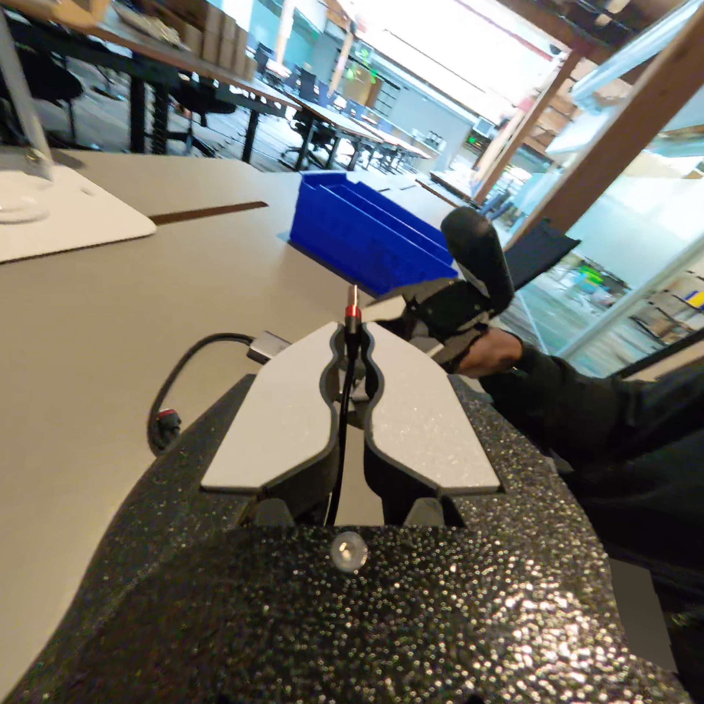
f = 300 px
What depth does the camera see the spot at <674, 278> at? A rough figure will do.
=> 2.3 meters.
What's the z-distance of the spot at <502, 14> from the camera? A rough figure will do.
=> 4.3 meters.
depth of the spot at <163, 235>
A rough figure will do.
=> 0.4 meters.
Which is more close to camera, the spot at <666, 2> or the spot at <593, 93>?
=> The spot at <666, 2>.
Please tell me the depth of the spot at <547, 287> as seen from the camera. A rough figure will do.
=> 4.4 meters.
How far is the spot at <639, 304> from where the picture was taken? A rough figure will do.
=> 2.5 meters.
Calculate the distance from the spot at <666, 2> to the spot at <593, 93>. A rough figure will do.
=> 1.1 meters.
